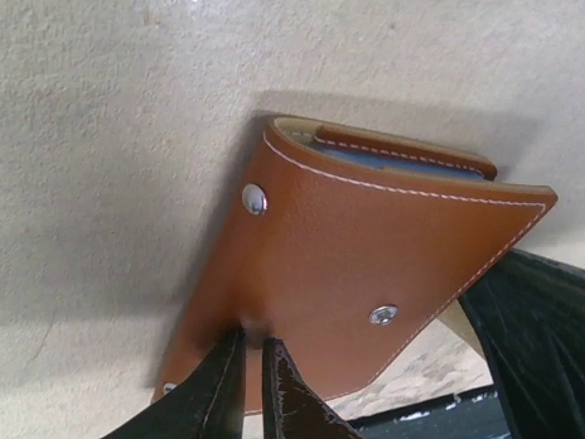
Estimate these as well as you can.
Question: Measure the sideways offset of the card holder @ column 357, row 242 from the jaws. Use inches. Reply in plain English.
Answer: It comes to 1.0 inches to the right.

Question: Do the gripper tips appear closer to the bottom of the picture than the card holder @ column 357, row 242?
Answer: Yes.

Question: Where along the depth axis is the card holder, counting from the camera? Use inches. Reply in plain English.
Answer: Looks like 5.1 inches.

